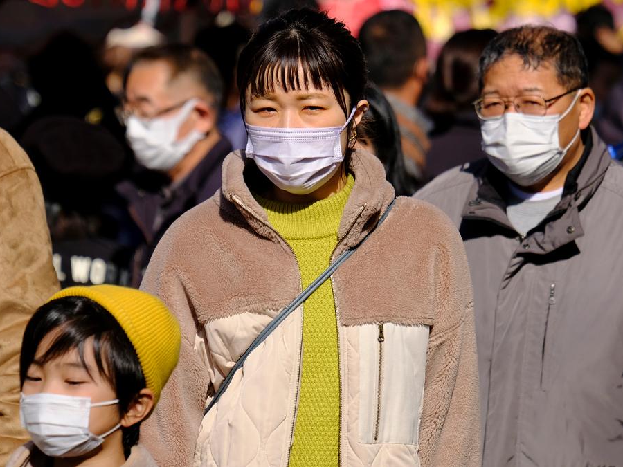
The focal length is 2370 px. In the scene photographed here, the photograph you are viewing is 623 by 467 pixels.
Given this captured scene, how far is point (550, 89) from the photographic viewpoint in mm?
8893

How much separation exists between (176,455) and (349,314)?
2.10 ft

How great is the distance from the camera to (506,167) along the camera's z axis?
28.9 ft

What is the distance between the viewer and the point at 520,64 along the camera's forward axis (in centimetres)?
886

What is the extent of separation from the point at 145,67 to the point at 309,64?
5.62 meters

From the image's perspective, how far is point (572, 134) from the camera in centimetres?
889

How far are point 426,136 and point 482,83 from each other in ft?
14.3

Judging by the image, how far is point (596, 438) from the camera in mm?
8016

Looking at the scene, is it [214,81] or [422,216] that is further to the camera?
[214,81]

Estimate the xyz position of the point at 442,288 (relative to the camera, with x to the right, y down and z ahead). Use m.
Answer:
(0.39, 0.16, 6.98)

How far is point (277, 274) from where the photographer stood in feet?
22.5

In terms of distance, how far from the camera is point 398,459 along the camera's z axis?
667cm

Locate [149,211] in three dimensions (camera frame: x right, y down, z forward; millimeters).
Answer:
(-838, -114, 12266)

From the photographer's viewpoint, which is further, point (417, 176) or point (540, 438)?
point (417, 176)

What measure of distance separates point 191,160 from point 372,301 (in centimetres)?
534

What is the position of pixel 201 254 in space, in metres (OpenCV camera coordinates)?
(-0.32, 0.06, 6.98)

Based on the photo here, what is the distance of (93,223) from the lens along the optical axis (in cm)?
1175

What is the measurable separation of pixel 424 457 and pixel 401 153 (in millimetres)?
3163

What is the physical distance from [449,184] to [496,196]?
0.47 metres

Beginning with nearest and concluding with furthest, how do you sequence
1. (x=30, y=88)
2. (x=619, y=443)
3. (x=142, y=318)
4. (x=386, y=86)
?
(x=142, y=318)
(x=619, y=443)
(x=386, y=86)
(x=30, y=88)

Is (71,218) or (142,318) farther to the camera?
(71,218)

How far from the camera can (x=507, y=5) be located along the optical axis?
2552cm

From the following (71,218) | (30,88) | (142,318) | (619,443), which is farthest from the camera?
(30,88)
